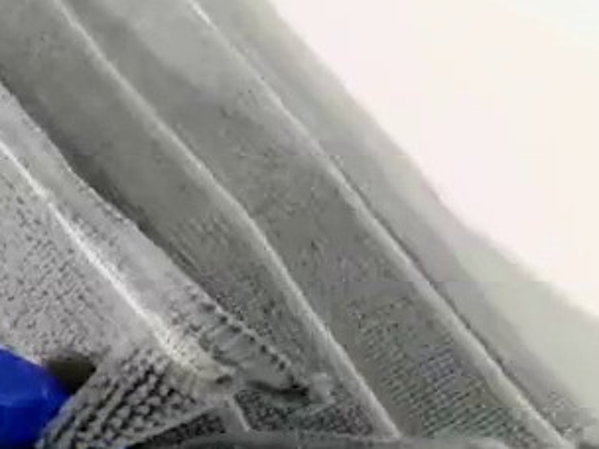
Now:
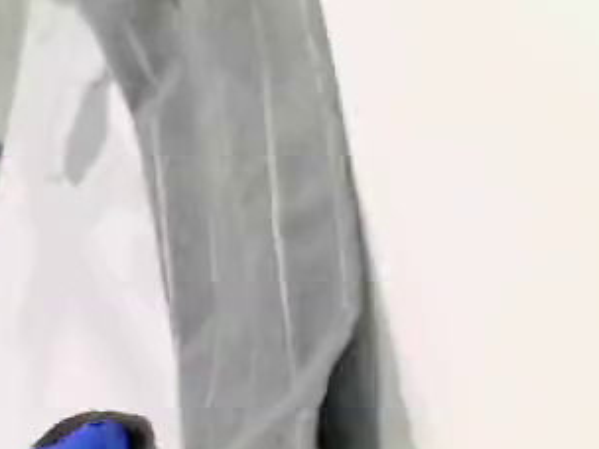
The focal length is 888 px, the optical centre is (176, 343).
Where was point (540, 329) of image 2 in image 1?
[554, 144]
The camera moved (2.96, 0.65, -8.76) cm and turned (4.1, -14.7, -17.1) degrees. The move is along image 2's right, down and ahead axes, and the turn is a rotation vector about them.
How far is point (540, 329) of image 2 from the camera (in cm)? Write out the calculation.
In image 1: (554, 144)
Lens distortion: small
With the camera's turn undone = (554, 144) rotated by (-4.1, 14.7, 17.1) degrees = (897, 357)
Parallax in x = 897 - 540 = 357 px
Pixels from centre = 897 - 176 = 721 px
Depth = (focal length · move right - pixels from centre · move ahead) / parallax = (888 · 2.96 - 721 · (-8.76)) / 357 = (2628.48 - (-6315.96)) / 357 = 8944.44 / 357 = 25.1 cm
